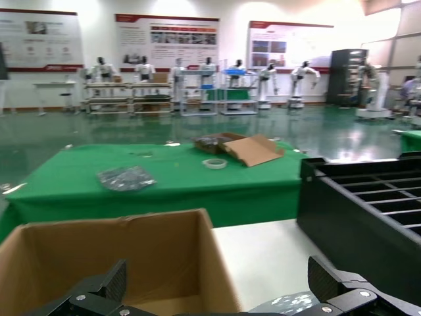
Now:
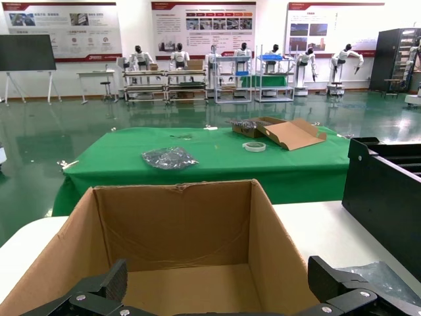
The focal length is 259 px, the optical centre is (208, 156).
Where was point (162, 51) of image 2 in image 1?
[126, 63]
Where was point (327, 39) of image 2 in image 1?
[287, 56]
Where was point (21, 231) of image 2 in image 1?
out of view
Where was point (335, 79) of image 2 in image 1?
[295, 94]
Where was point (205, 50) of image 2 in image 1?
[170, 63]
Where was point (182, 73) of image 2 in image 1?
[147, 86]
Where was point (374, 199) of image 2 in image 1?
[322, 219]
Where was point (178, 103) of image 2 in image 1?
[143, 116]
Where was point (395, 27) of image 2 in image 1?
[345, 48]
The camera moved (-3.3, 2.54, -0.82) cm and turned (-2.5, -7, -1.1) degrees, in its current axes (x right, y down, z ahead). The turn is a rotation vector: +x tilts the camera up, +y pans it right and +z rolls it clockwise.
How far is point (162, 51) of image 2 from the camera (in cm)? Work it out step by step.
Match in image 1: (126, 63)
Lens distortion: small
With the camera's turn undone = (126, 63) rotated by (2.5, 7, 1.1) degrees = (160, 52)
Shift in x = 160 - 162 = -2 px, too small to triangulate
Depth: about 702.4 cm
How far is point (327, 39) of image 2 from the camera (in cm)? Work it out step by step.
Match in image 1: (287, 56)
Lens distortion: small
With the camera's turn undone = (287, 56) rotated by (2.5, 7, 1.1) degrees = (327, 40)
Shift in y = 40 - 39 = 1 px, too small to triangulate
Depth: about 705.8 cm
